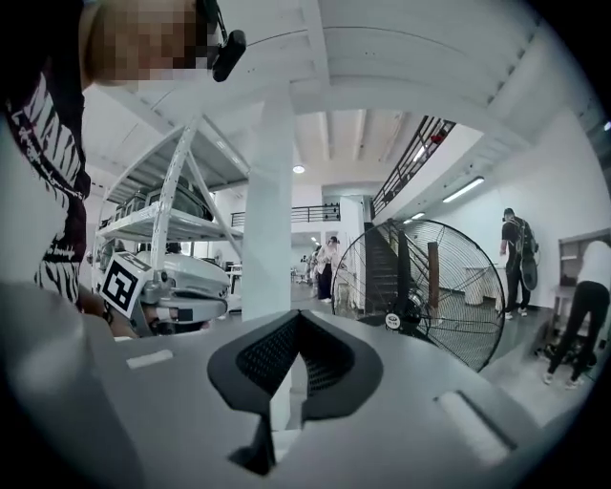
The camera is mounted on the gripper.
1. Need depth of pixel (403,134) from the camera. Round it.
14 feet
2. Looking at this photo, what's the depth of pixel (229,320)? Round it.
7 feet
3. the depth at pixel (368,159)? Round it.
20 feet
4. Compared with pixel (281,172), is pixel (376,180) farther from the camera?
yes
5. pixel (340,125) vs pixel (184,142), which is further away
pixel (340,125)
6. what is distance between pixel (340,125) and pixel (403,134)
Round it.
8 feet
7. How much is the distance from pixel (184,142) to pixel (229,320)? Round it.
8 feet
